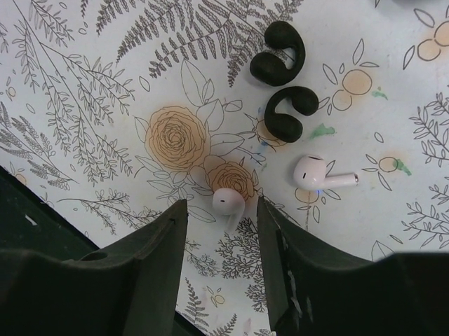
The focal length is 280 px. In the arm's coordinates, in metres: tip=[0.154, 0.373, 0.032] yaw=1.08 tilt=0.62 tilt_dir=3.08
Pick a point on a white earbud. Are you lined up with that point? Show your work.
White earbud: at (228, 202)
Spot straight below the gripper: (224, 203)
Offset right in the image ≈ 0.002 m
Offset up in the image ≈ 0.001 m
Image right, in the arm's axes = (cos(yaw), sin(yaw)) = (cos(1.08), sin(1.08)) = (0.471, 0.882)
Image up, in the arm's axes = (-sin(yaw), cos(yaw)) = (-0.882, 0.471)
Move = offset right × image right + offset up × image up = 0.002 × (0.471, 0.882) + 0.001 × (-0.882, 0.471) = (0.000, 0.002) m
Target = tip + move = (0.154, 0.373) + (0.000, 0.002) = (0.154, 0.375) m
Distance to move = √(0.000² + 0.002²) = 0.002 m
Lined up (within 0.02 m)? 0.002 < 0.02, so yes
